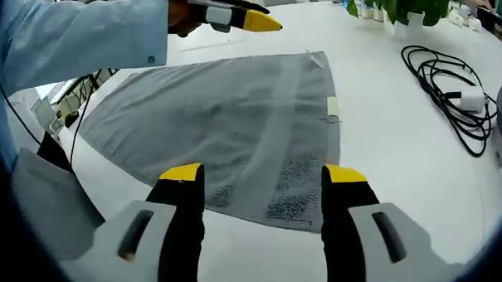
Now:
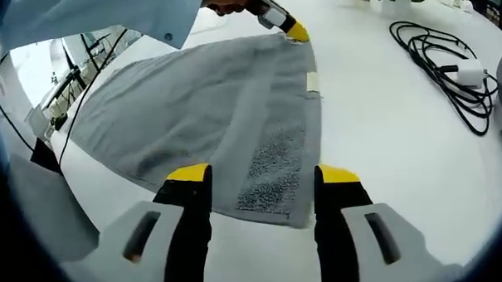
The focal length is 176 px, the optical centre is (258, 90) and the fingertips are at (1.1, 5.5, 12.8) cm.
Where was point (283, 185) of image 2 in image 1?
[307, 197]
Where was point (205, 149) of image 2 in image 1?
[235, 163]
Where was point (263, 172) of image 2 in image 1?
[290, 185]
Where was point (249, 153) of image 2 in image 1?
[277, 168]
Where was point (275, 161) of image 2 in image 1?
[301, 177]
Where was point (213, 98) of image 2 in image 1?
[240, 115]
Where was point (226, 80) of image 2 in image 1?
[251, 98]
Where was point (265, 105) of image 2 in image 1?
[290, 126]
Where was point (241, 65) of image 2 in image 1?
[264, 84]
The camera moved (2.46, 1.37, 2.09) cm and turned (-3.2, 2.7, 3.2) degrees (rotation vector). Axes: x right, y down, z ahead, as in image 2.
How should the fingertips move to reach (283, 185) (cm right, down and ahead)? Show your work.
Match in image 1: (307, 197)
Lens distortion: too large to triangulate
Depth by eye ≈ 12.4 cm
Right of the camera ≈ 2.0 cm
Down from the camera ≈ 7.6 cm
From the fingertips = (right, down, depth) - fingertips = (2.0, 7.6, 12.4) - (1.1, 5.5, 12.8) = (0.9, 2.1, -0.4) cm
Between the fingers? no
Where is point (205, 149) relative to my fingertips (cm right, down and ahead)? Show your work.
Match in image 1: (235, 163)
Lens distortion: too large to triangulate
Depth by eye ≈ 16.8 cm
Right of the camera ≈ -5.5 cm
Down from the camera ≈ 6.2 cm
From the fingertips = (right, down, depth) - fingertips = (-5.5, 6.2, 16.8) - (1.1, 5.5, 12.8) = (-6.6, 0.7, 4.0) cm
Between the fingers? no
